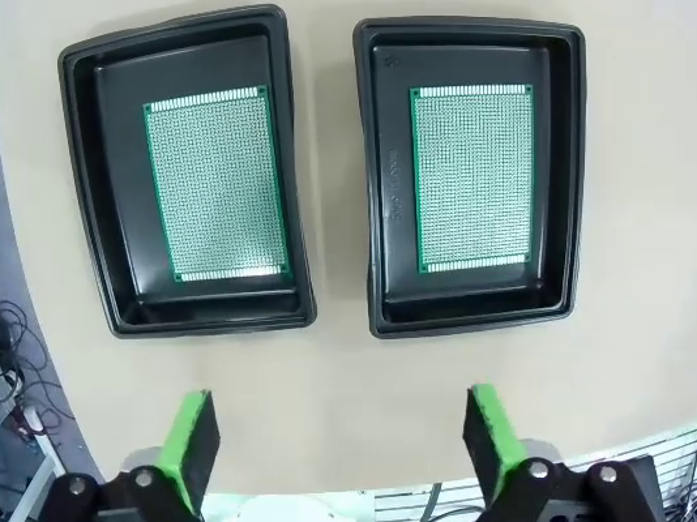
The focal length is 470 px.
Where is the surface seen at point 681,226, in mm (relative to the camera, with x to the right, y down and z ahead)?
(266, -26, 308)

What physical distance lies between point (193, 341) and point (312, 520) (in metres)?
0.356

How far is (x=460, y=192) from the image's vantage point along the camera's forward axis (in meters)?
0.293

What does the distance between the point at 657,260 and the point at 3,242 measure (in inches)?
62.77

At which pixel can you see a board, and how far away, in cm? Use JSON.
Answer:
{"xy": [213, 184], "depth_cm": 28.4}

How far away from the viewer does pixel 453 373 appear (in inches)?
13.50

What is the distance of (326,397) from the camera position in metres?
0.346

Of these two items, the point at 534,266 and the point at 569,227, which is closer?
the point at 569,227

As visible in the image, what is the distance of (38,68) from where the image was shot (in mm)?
249

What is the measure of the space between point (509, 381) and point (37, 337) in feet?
5.021

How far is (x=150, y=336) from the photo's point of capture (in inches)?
11.50

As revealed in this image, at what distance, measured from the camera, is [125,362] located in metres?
0.330

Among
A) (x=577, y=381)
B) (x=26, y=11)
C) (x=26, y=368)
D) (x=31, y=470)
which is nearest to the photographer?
(x=26, y=11)

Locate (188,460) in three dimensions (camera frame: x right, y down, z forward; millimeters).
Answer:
(-42, 53, 113)

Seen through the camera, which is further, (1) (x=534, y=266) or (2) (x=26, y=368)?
(2) (x=26, y=368)

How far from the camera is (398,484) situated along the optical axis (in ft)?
1.262

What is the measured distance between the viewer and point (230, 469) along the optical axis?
0.372 metres

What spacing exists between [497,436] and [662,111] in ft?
0.965
